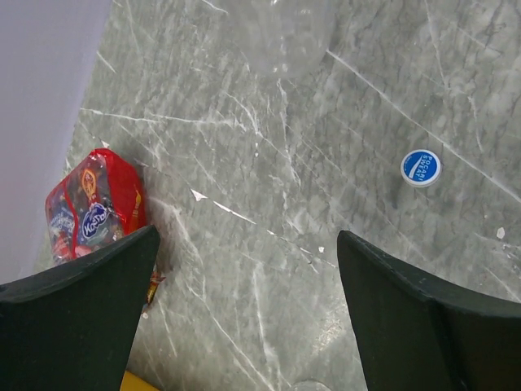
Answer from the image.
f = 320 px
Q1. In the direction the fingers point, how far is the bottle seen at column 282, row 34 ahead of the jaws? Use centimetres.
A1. 26.8 centimetres

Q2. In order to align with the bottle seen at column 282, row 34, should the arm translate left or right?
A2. Right

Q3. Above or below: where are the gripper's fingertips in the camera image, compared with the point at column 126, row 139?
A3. Below

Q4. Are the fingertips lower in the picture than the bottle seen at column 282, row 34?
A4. Yes

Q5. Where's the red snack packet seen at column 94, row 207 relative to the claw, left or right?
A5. Left

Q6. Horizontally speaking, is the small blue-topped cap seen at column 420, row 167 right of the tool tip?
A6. Yes

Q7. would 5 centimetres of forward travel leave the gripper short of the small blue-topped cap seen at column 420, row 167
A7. Yes

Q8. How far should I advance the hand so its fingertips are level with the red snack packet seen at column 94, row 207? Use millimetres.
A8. 145 millimetres

